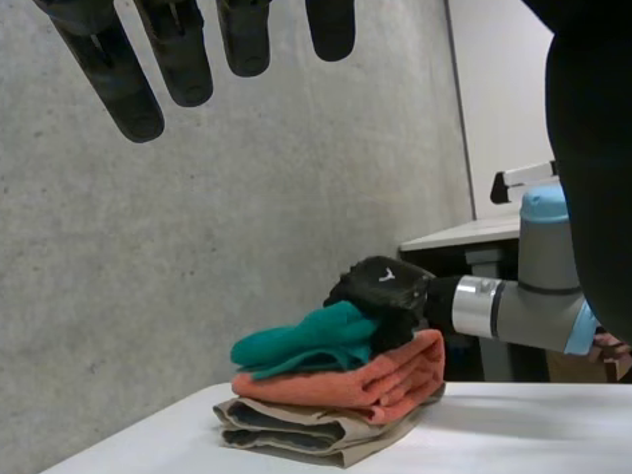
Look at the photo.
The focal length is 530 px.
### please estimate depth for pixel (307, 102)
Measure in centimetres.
140.3 centimetres

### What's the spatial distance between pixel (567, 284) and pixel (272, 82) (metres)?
0.943 metres

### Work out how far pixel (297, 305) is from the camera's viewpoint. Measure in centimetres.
125.7 centimetres

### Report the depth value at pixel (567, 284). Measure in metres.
0.501 metres

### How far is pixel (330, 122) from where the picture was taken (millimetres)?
1503 millimetres

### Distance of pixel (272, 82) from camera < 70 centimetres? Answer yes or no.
no

